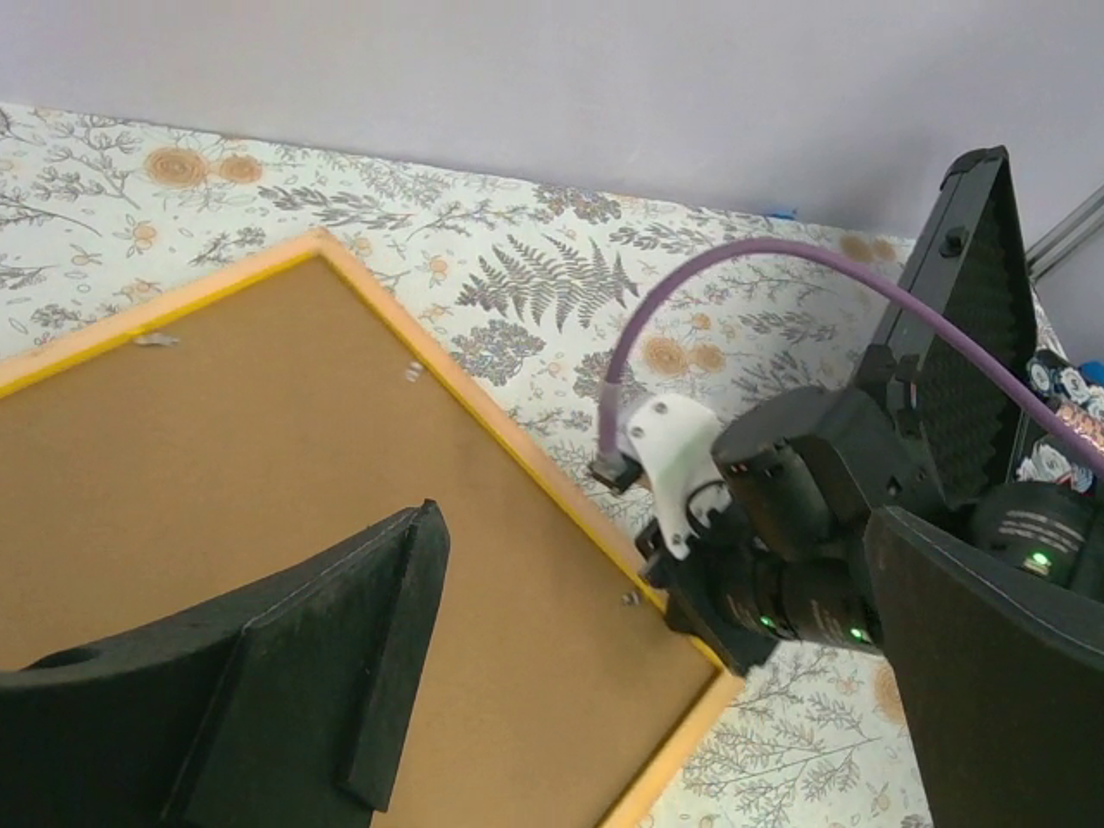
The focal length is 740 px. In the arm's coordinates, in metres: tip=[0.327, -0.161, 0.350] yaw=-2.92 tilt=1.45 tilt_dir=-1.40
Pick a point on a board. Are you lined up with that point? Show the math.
Board: pixel (157, 470)
Spot straight below the gripper: (438, 753)
Offset right in the picture ~ -0.185 m
Offset up in the picture ~ 0.142 m
Picture right, in the arm's axes = (cos(yaw), sin(yaw)) = (cos(-2.92), sin(-2.92)) = (-0.976, -0.220)
Picture up, in the arm's axes = (-sin(yaw), cos(yaw)) = (0.220, -0.976)
Move = offset right * picture right + offset up * picture up = -0.185 * (-0.976, -0.220) + 0.142 * (0.220, -0.976) = (0.212, -0.098) m
New position = tip + move = (0.327, -0.161) + (0.212, -0.098) = (0.539, -0.259) m
Distance to move = sqrt(0.212**2 + (-0.098)**2) = 0.234 m
Lined up (within 0.02 m)? 0.234 >= 0.02, so no
